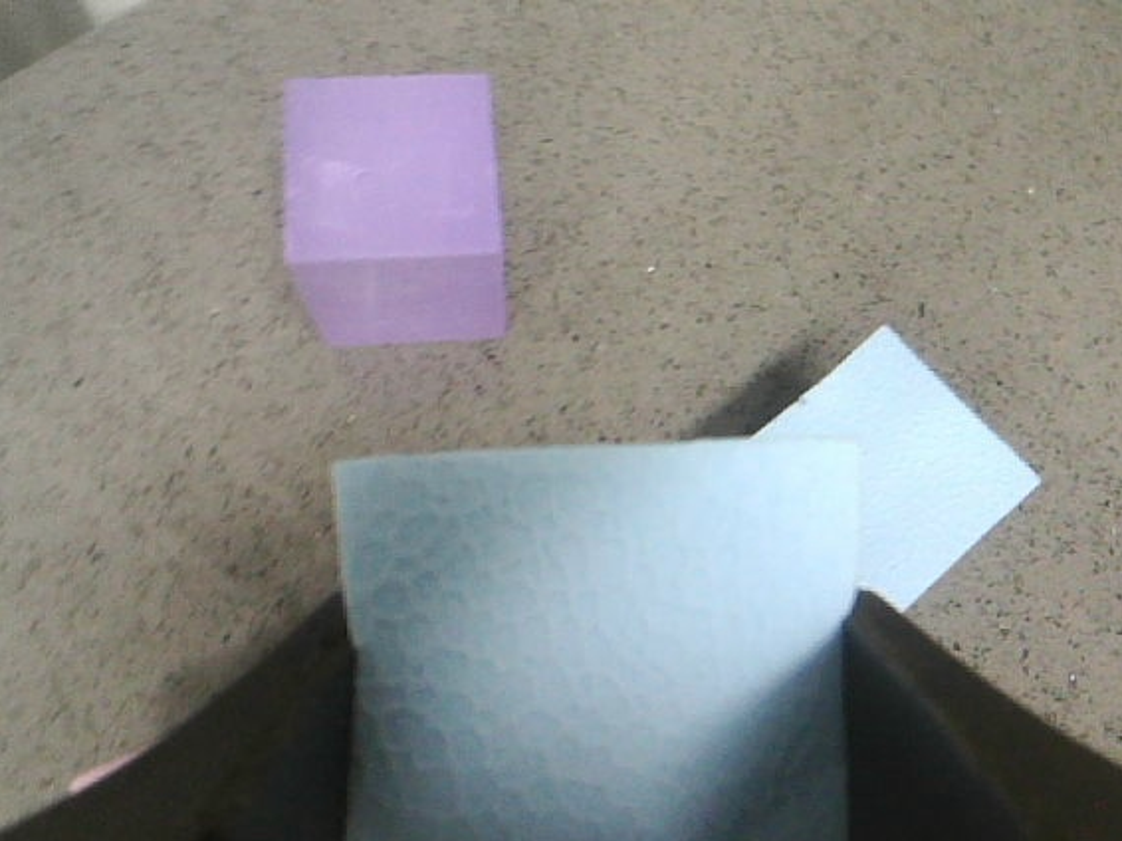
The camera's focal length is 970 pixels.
Operator: Tell me if the purple cube is wider than 10 cm.
[1] Yes
[2] No
Robot: 2
Operator: The block seen at x=593, y=629 is how far from the camera?
[1] 10.0 cm
[2] 16.5 cm
Robot: 1
Operator: How far is the purple cube from where the picture was taken?
[1] 27.8 cm
[2] 53.3 cm
Robot: 1
